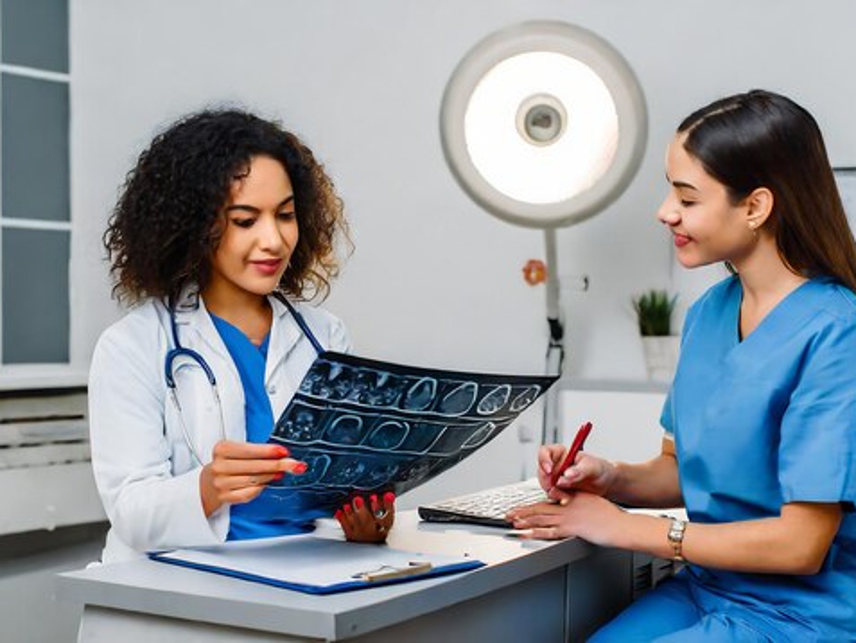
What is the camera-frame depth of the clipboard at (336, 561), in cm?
124.9
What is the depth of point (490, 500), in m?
1.62
